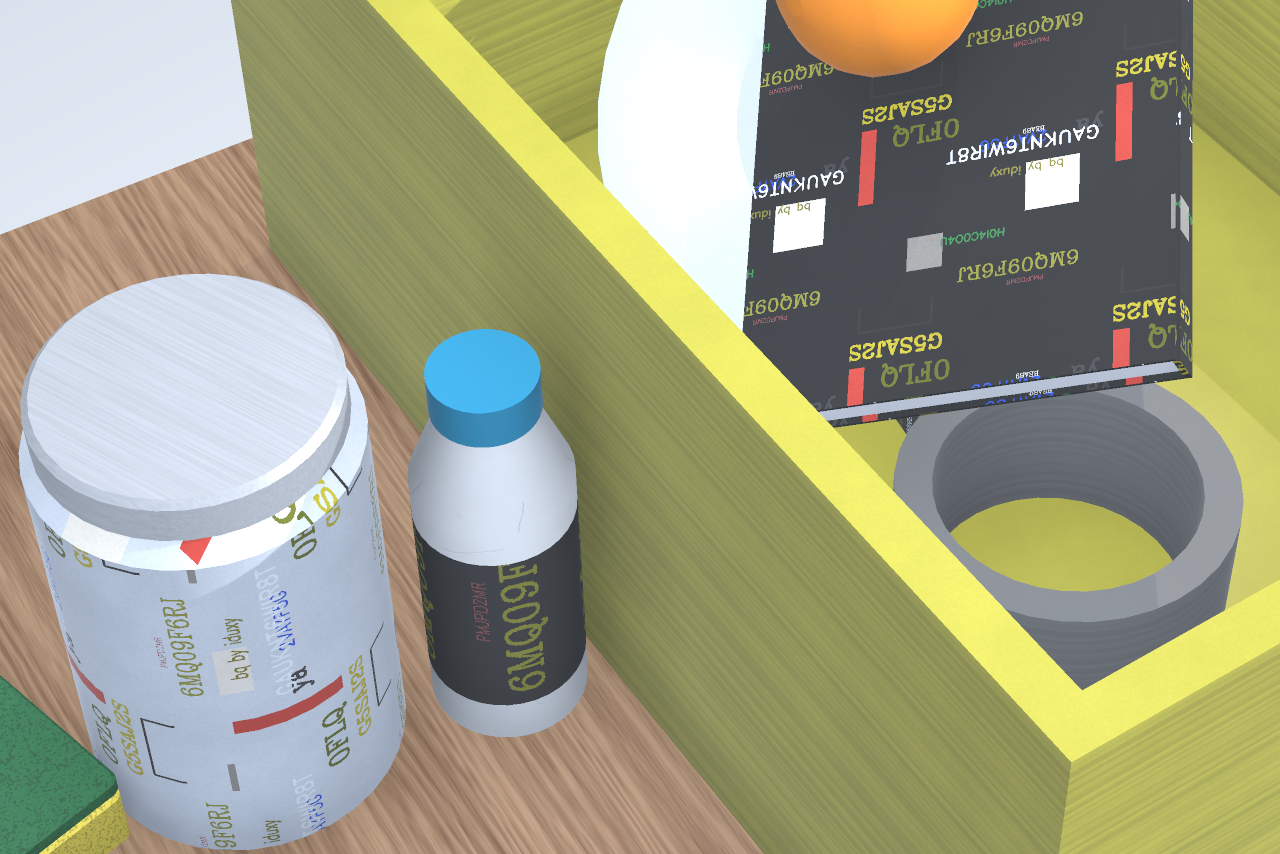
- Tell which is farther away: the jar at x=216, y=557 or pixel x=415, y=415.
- pixel x=415, y=415
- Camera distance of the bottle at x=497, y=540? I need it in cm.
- roughly 79.2 centimetres
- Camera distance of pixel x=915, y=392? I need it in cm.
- roughly 81.9 centimetres
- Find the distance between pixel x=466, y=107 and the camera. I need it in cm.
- roughly 78.1 centimetres
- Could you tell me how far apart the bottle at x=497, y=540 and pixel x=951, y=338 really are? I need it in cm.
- roughly 13.7 centimetres
